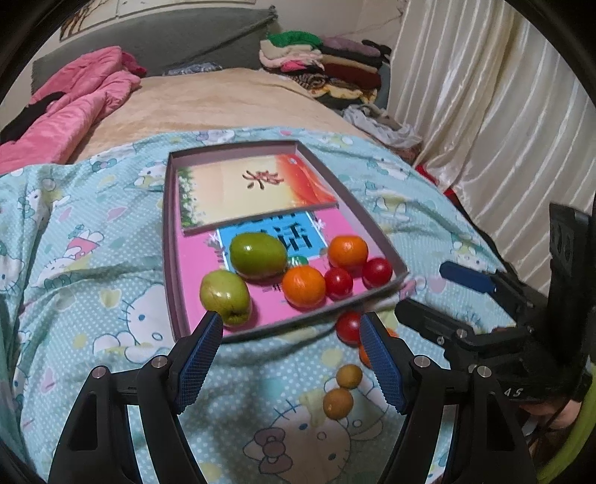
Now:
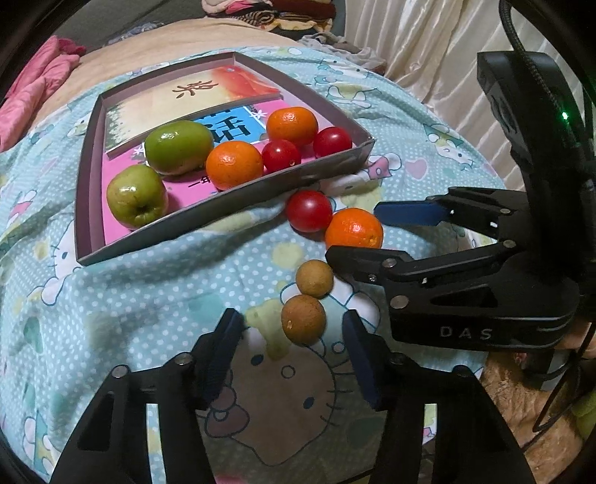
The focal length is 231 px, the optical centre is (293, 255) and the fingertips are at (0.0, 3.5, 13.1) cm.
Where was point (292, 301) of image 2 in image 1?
[333, 392]
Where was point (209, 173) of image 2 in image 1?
[284, 289]
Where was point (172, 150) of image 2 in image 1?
[254, 261]
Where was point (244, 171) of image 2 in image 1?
[312, 296]
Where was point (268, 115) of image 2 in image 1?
[328, 232]
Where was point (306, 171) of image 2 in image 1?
[356, 300]
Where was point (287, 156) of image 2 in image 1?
[344, 285]
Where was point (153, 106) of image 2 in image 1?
[224, 190]
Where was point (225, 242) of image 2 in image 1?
[292, 346]
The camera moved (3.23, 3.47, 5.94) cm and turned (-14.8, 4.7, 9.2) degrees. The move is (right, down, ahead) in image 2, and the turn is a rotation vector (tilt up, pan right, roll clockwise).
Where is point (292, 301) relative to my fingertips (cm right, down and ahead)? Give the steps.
Same point in image 1: (333, 392)
Lens distortion: too large to triangulate
Estimated depth ≈ 12.5 cm
Right of the camera = (x - centre x) * depth / focal length = (292 - 293) * 12.5 / 231 = -0.1 cm
Down from the camera = (y - centre y) * depth / focal length = (301 - 255) * 12.5 / 231 = 2.5 cm
Offset = (right, down, depth) - fingertips = (-0.1, 2.5, 12.5) - (0.0, 3.5, 13.1) = (-0.1, -1.0, -0.6) cm
Between the fingers? maybe
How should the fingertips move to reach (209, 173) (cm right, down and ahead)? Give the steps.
Same point in image 1: (284, 289)
Lens distortion: too large to triangulate
Estimated depth ≈ 13.6 cm
Right of the camera ≈ -5.5 cm
Down from the camera ≈ -5.3 cm
Offset = (right, down, depth) - fingertips = (-5.5, -5.3, 13.6) - (0.0, 3.5, 13.1) = (-5.5, -8.8, 0.5) cm
Between the fingers? no
